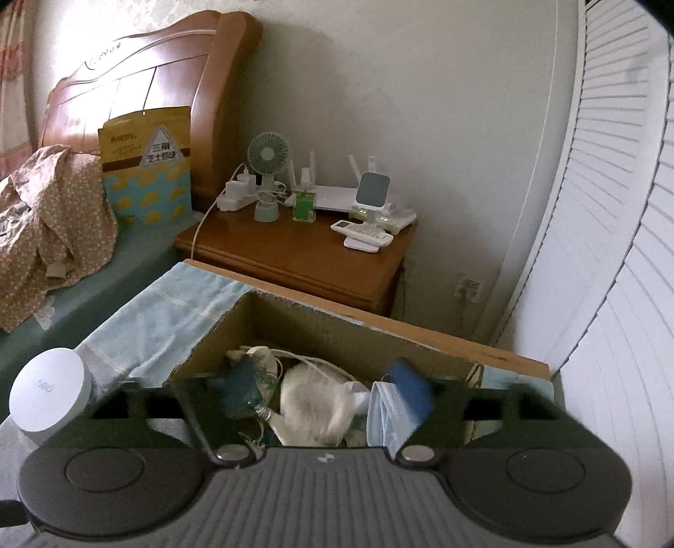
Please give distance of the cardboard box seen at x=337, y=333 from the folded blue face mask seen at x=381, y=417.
0.094 m
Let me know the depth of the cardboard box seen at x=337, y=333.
0.286 m
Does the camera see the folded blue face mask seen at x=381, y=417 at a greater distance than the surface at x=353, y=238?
no
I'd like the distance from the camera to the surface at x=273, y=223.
0.729 m
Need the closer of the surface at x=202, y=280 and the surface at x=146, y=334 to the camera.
the surface at x=146, y=334
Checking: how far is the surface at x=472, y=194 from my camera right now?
0.737 m
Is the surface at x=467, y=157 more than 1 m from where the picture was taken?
no
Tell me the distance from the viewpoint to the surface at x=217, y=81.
0.666 m
